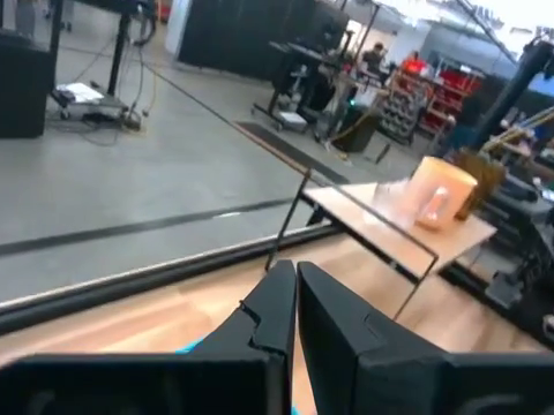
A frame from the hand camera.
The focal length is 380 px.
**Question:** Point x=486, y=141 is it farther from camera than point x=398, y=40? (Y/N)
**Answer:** N

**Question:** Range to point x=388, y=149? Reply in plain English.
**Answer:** From the viewpoint of this photo, point x=388, y=149 is 13.5 ft away.

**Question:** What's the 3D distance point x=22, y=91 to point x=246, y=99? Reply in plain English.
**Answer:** The vector from point x=22, y=91 to point x=246, y=99 has a length of 7.5 ft.

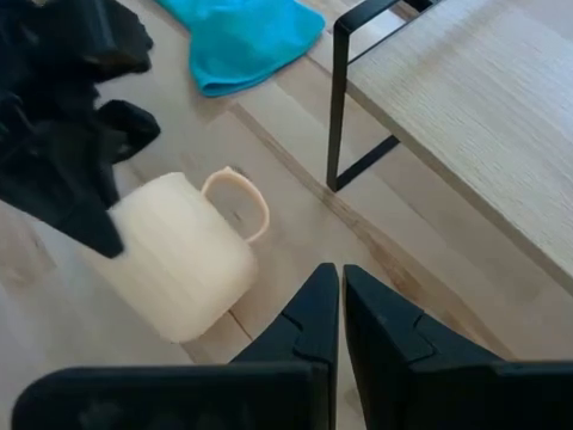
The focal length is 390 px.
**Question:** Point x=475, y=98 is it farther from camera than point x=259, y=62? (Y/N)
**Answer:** N

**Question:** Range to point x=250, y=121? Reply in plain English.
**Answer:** From the viewpoint of this photo, point x=250, y=121 is 1.3 ft away.

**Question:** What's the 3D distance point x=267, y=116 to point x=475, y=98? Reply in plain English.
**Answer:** The vector from point x=267, y=116 to point x=475, y=98 has a length of 0.7 ft.

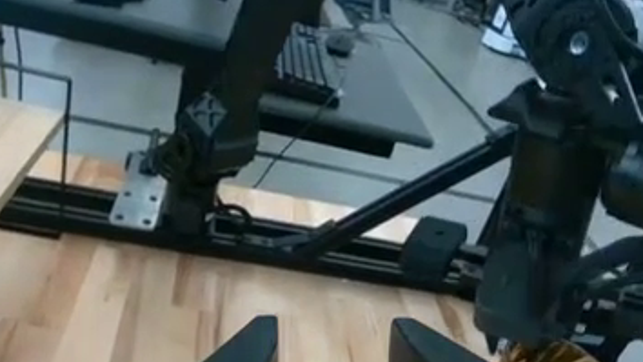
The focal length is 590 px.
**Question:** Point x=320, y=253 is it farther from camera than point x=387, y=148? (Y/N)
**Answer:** N

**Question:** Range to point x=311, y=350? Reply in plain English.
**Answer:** From the viewpoint of this photo, point x=311, y=350 is 1.9 ft away.

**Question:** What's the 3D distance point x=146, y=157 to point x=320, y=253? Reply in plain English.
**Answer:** The vector from point x=146, y=157 to point x=320, y=253 has a length of 0.9 ft.

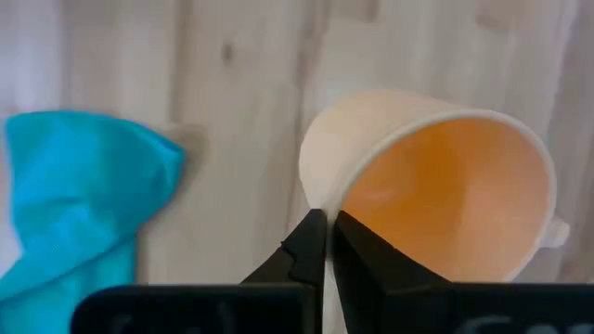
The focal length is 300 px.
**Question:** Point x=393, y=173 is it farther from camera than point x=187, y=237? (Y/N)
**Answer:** N

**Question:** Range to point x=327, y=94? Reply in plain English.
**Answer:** From the viewpoint of this photo, point x=327, y=94 is 0.9 ft away.

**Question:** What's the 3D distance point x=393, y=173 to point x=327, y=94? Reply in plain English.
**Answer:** The vector from point x=393, y=173 to point x=327, y=94 has a length of 0.4 ft.

